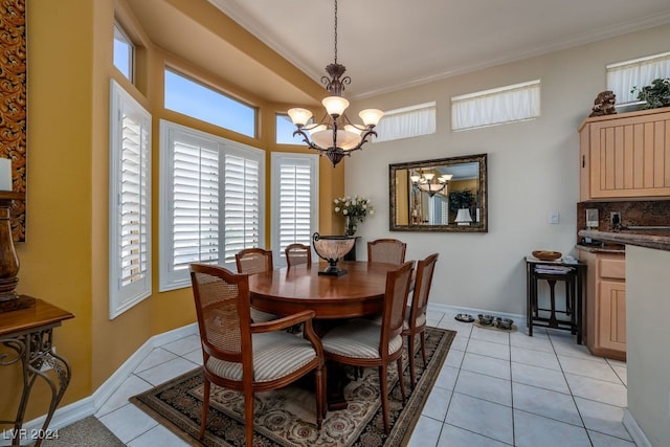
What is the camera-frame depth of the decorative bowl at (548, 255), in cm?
310.7
